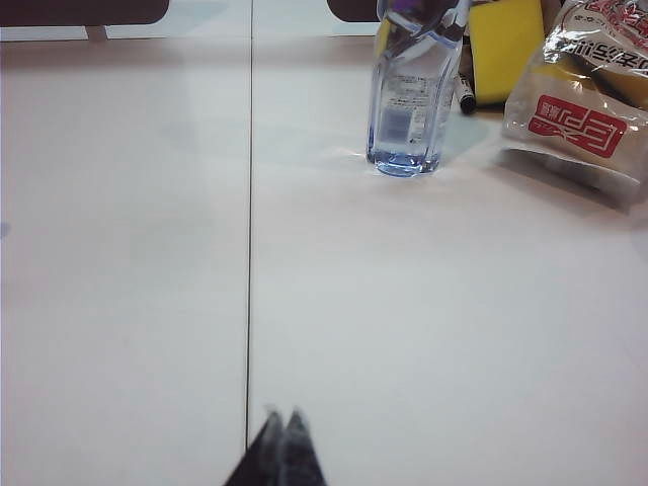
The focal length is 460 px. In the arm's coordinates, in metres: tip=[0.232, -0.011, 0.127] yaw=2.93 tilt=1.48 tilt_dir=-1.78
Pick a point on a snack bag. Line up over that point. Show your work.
Snack bag: pixel (577, 105)
Spot straight below the gripper: below the picture
Offset right in the picture ≈ 0.175 m
Offset up in the picture ≈ 0.263 m
Picture right, in the arm's axes = (cos(yaw), sin(yaw)) = (cos(2.93), sin(2.93)) = (-0.978, 0.210)
Picture up, in the arm's axes = (-sin(yaw), cos(yaw)) = (-0.210, -0.978)
Move = offset right × picture right + offset up × picture up = 0.175 × (-0.978, 0.210) + 0.263 × (-0.210, -0.978) = (-0.226, -0.220) m
New position = tip + move = (0.232, -0.011) + (-0.226, -0.220) = (0.006, -0.231) m
Distance to move = √((-0.226)² + (-0.220)²) = 0.315 m
Lined up to begin with (within 0.02 m)? 0.315 ≥ 0.02, so no
